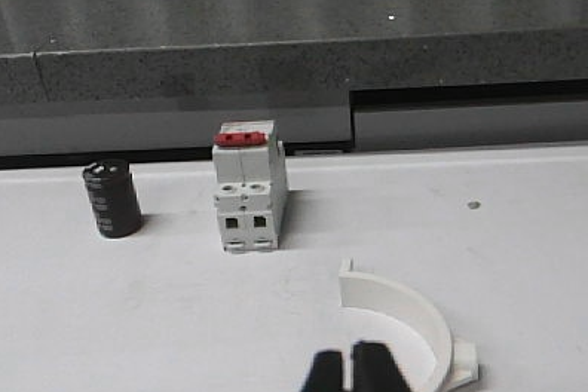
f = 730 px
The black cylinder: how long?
roughly 2.0 in
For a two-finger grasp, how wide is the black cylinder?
roughly 1.1 in
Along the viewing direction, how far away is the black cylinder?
roughly 18.4 in
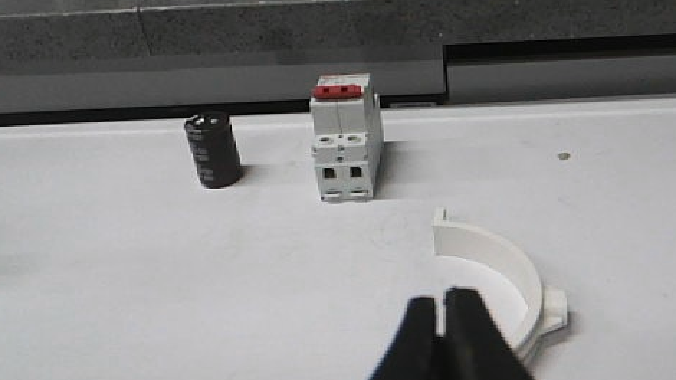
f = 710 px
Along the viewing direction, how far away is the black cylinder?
roughly 18.5 in
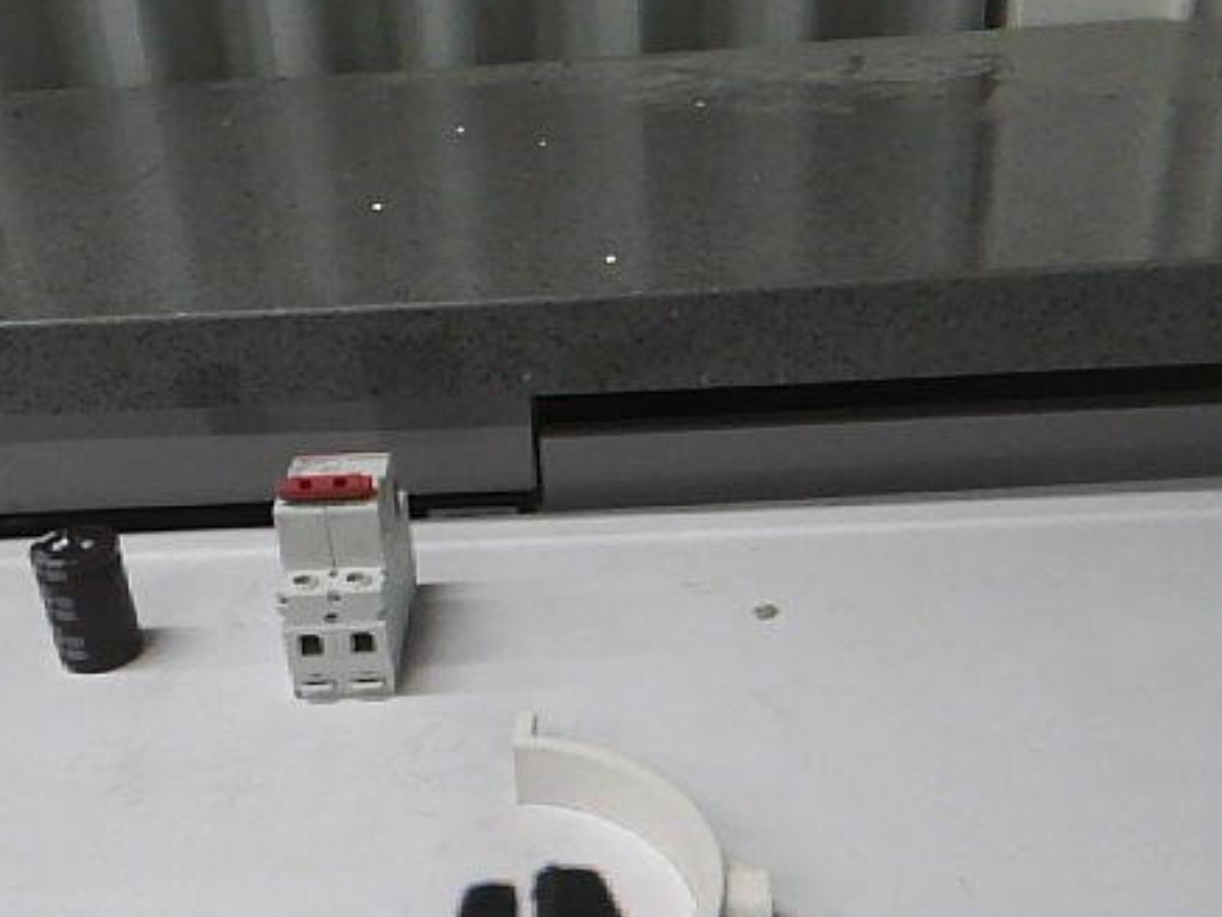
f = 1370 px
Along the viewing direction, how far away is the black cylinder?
roughly 18.5 in
